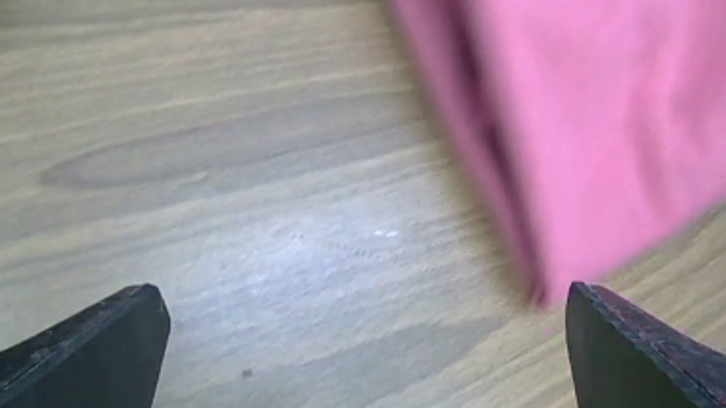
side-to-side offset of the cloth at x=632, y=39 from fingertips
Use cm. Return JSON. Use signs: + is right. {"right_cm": 10.2}
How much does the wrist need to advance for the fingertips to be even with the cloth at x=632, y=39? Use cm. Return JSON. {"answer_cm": 16.5}
